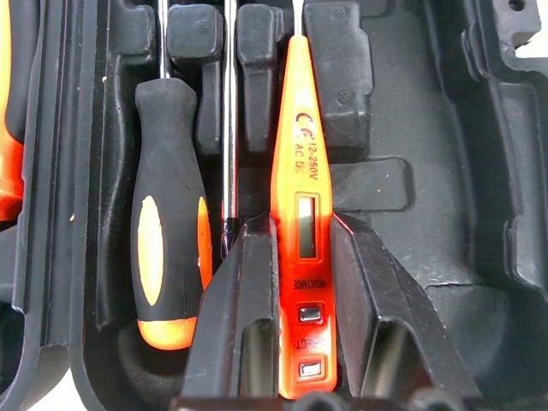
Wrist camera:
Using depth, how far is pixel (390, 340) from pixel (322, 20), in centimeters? Roughly 9 centimeters.
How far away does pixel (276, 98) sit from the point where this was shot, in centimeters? Roughly 11 centimeters.
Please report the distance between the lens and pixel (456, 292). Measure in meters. Roughly 0.11 meters.
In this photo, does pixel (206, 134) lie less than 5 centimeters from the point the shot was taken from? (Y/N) N.
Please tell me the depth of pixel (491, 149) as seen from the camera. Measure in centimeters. Roughly 11 centimeters.
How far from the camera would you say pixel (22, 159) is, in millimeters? Roughly 102 millimeters.
